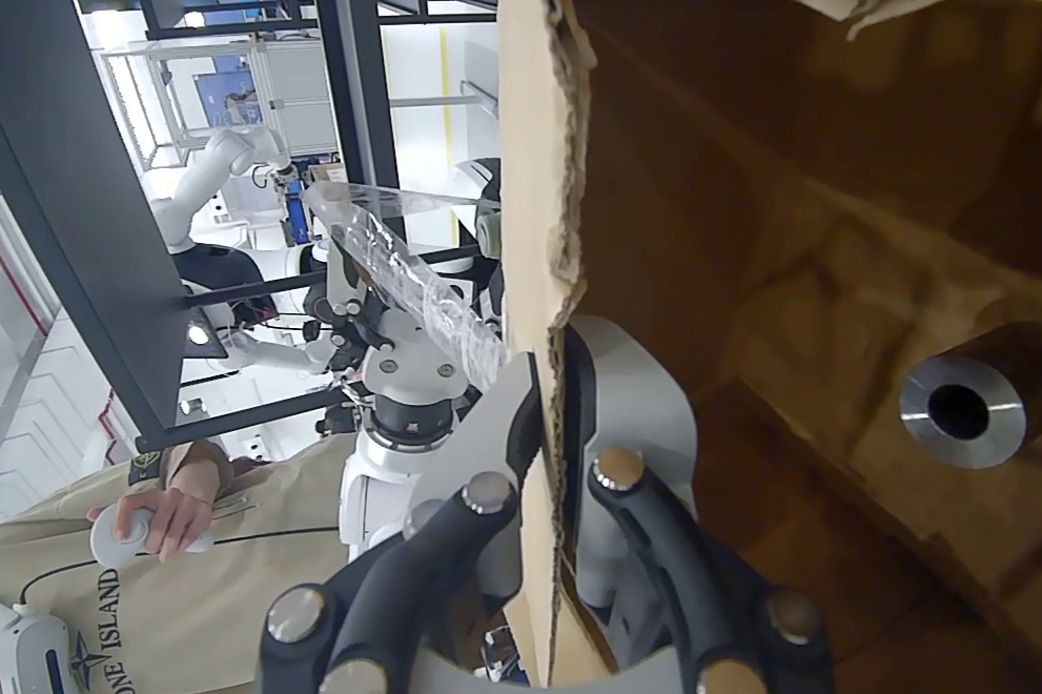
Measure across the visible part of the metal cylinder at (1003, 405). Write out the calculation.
Physical size ≈ 3.6 cm
Edges: (973, 339), (1022, 448)
Size in pixels = √((1022 − 973)² + (448 − 339)²) = 120 px
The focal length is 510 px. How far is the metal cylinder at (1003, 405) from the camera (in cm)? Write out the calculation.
Depth = focal length × physical size ÷ size in pixels = 510 × 3.6 ÷ 120 = 15.3 cm
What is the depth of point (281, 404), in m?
0.70
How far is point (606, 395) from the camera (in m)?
0.09
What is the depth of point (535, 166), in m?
0.09
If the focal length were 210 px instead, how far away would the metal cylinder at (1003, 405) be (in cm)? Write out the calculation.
Depth = focal length × physical size ÷ size in pixels = 210 × 3.6 ÷ 120 = 6.3 cm
